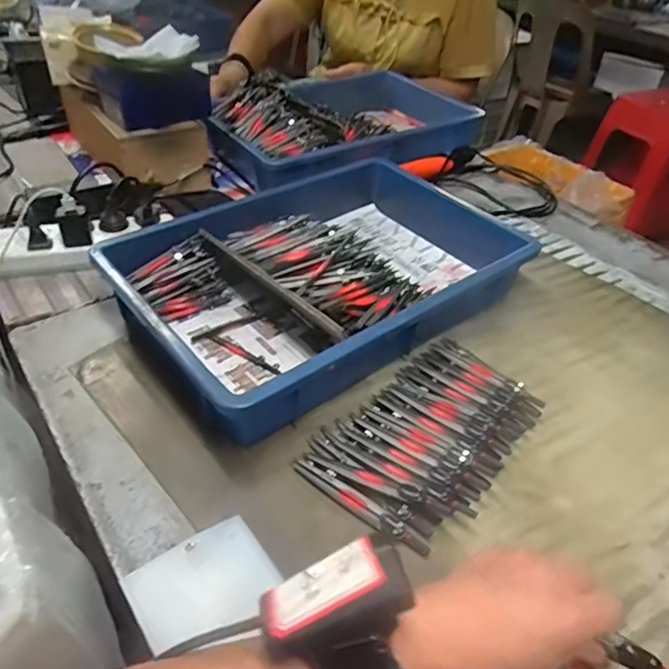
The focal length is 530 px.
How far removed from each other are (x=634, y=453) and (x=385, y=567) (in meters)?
0.354

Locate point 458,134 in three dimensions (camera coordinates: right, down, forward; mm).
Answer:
(219, -353, 936)

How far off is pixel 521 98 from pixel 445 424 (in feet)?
7.153

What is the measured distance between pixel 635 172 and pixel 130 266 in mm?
1879

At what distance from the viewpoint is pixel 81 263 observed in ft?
2.123

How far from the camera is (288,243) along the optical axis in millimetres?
620

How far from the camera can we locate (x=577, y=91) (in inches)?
84.67

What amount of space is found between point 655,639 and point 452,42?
1128mm

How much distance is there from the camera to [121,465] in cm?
44.9

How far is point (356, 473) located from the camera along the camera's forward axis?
1.458 ft

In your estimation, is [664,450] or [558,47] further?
[558,47]

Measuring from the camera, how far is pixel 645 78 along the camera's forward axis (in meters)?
2.298

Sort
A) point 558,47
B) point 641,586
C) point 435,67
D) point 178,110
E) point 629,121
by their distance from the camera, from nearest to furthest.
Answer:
point 641,586 < point 178,110 < point 435,67 < point 629,121 < point 558,47

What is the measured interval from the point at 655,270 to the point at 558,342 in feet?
0.821

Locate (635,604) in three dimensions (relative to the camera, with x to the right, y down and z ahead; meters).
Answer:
(0.221, 0.198, 0.390)

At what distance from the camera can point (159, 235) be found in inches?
23.42

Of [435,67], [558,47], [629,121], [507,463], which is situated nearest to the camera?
[507,463]

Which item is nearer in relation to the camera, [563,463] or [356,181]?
[563,463]

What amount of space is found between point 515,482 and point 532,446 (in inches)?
1.92

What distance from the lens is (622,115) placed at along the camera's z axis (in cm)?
183.2

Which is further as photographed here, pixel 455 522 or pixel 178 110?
pixel 178 110

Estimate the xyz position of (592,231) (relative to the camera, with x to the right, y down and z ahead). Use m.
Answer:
(0.392, -0.157, 0.806)

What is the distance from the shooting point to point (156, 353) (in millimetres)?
554
